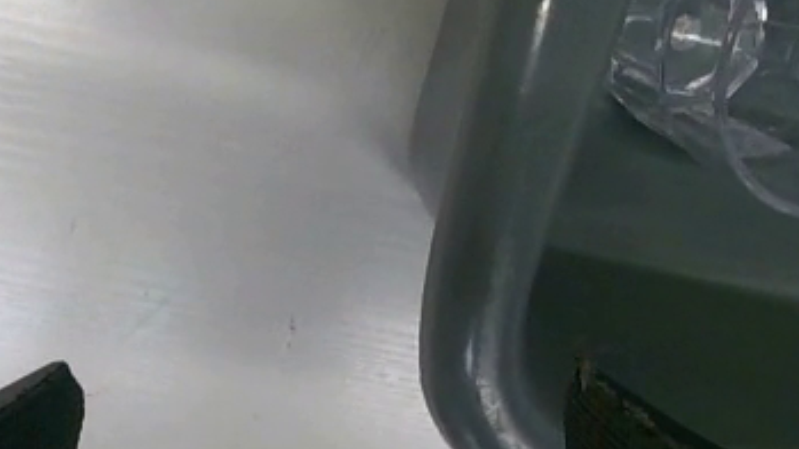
Question: Is the gap between the fingertips and the cup near (765, 60) smaller than 15 centimetres?
Answer: No.

